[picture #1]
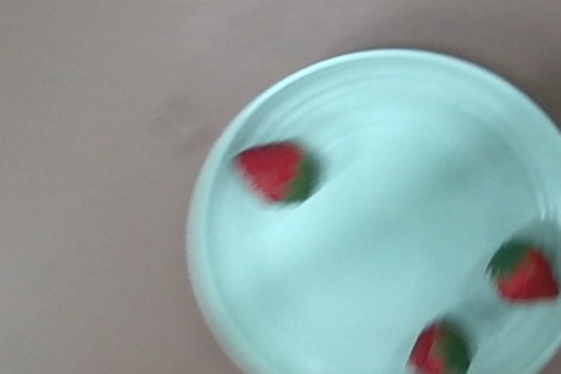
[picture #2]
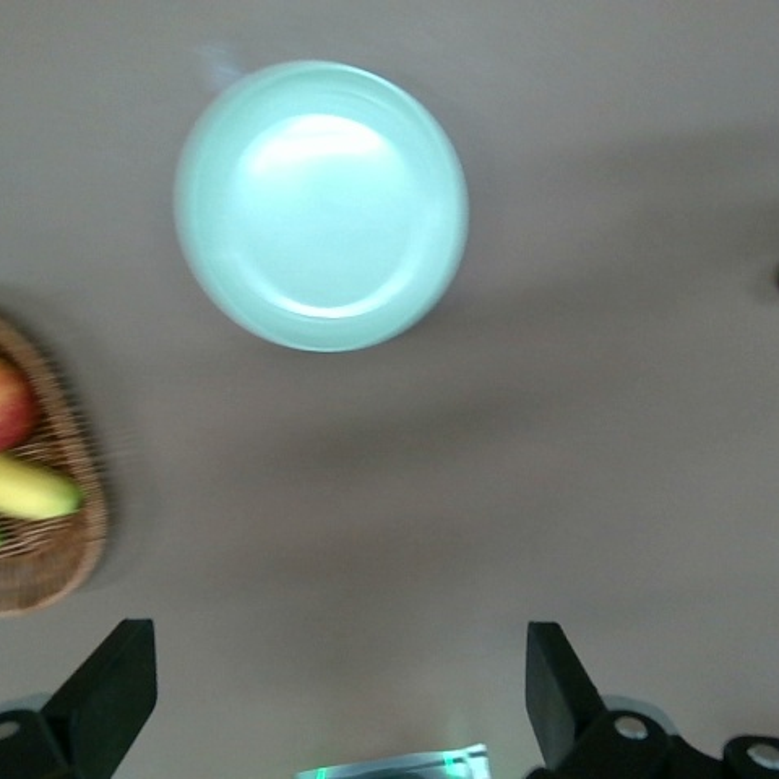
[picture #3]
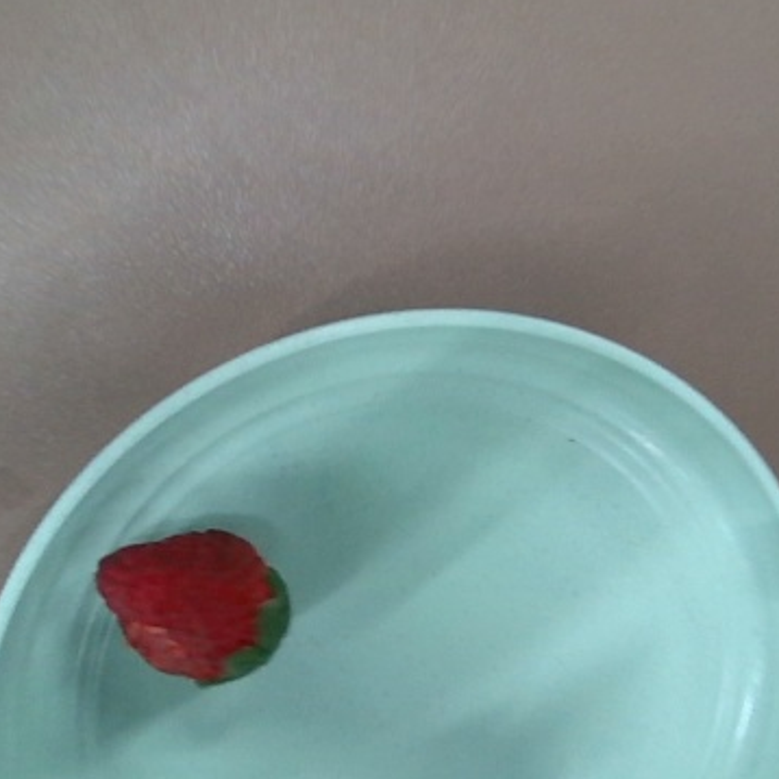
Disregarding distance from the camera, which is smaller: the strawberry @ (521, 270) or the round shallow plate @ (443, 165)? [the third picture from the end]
the strawberry
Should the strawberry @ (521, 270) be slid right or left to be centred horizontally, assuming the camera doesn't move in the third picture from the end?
left
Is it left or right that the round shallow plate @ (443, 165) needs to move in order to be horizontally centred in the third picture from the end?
left
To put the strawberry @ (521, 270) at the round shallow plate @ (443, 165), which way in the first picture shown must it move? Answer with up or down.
up
